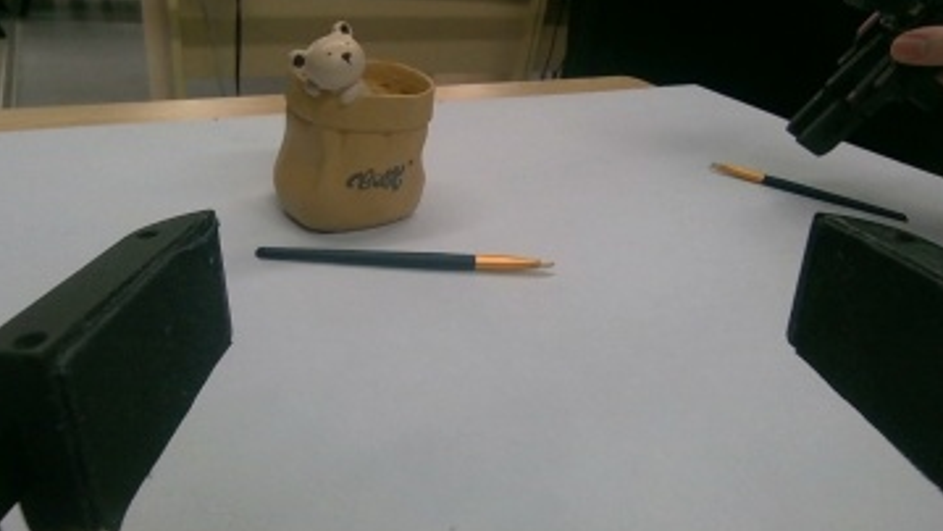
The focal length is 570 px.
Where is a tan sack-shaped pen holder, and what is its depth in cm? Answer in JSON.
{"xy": [350, 174], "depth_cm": 29.0}
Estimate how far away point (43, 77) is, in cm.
233.9
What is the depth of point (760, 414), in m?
0.237
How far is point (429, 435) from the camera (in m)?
0.204
